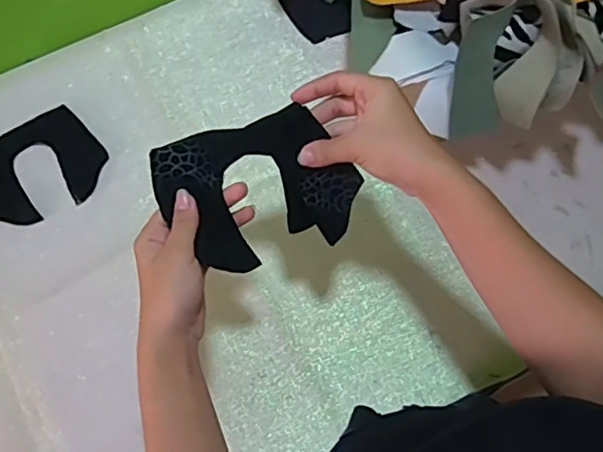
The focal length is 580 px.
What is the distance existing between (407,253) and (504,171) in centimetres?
15.8

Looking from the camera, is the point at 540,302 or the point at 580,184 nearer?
the point at 540,302

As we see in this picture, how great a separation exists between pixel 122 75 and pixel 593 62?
20.53 inches

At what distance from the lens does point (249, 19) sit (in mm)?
754

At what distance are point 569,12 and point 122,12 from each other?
51.3cm

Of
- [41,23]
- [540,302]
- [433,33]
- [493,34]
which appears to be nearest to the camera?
[540,302]

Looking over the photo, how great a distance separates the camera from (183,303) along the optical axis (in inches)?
16.30

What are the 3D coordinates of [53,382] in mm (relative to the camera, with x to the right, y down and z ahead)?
(-258, 165, 603)

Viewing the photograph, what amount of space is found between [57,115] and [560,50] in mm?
558

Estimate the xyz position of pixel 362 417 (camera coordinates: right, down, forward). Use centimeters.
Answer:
(5.3, 16.6, 48.4)

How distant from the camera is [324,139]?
446 millimetres

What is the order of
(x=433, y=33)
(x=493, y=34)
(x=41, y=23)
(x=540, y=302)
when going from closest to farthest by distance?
(x=540, y=302) → (x=493, y=34) → (x=433, y=33) → (x=41, y=23)

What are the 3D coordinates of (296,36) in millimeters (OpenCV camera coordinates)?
(-4, -235, 744)

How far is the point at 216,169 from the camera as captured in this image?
44.3cm

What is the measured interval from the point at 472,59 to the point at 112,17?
447 mm

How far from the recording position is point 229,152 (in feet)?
1.461

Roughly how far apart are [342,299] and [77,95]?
15.85 inches

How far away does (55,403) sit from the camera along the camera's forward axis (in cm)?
59.9

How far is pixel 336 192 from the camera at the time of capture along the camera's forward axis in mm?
461

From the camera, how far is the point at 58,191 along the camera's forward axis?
2.245 feet

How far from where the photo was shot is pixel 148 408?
0.392m

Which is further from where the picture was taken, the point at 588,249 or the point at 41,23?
the point at 41,23

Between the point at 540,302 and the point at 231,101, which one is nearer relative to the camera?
the point at 540,302
